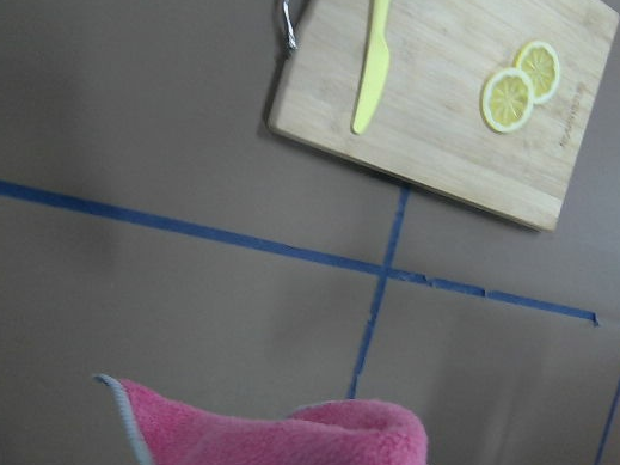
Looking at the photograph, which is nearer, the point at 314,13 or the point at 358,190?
the point at 314,13

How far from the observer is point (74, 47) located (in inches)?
15.23

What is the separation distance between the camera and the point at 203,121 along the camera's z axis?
0.43 metres

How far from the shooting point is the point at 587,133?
1.966 ft

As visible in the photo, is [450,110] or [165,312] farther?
[450,110]

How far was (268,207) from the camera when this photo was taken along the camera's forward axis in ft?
1.50

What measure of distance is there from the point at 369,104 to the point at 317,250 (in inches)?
5.13

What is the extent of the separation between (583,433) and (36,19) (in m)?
0.71

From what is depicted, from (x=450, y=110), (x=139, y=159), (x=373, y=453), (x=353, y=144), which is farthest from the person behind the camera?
(x=450, y=110)

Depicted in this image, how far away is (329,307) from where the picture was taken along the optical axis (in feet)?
1.62

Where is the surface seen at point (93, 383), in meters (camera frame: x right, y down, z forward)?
(-0.161, 0.113, 0.418)

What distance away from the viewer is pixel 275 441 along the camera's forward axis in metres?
0.17

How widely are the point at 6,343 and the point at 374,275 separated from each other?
0.30m

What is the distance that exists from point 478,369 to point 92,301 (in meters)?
0.39

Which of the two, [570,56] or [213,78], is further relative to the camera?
[570,56]

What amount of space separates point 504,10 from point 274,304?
34.1 centimetres

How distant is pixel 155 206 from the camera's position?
0.42 meters

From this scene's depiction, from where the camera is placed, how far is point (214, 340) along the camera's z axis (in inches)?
17.81

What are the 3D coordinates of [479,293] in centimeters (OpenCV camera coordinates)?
(17.5, 6.3, 56.5)

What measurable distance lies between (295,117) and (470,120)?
0.17 meters

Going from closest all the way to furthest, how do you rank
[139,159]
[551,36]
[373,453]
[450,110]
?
[373,453] → [139,159] → [450,110] → [551,36]

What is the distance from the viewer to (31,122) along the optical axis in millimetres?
381

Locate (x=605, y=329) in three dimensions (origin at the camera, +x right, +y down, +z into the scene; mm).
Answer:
(357, 117, 655)
